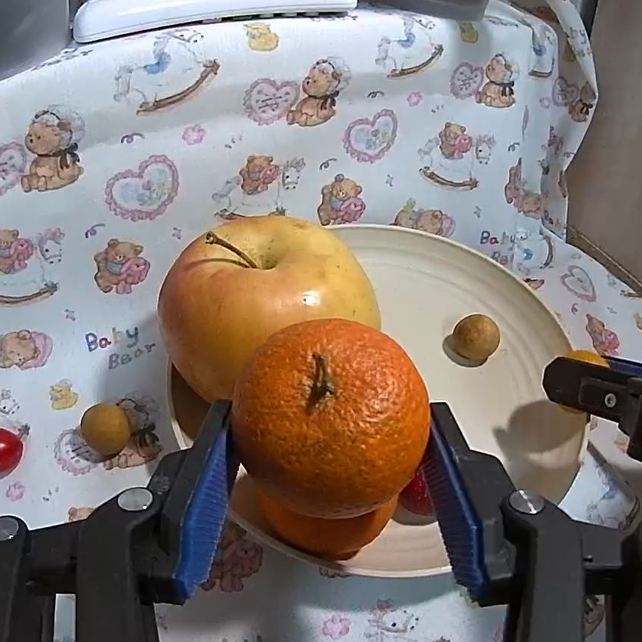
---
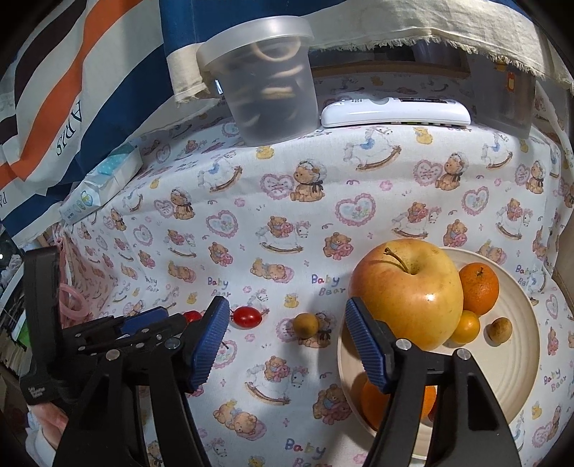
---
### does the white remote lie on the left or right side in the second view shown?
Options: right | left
right

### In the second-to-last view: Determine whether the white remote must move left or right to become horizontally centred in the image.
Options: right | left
right

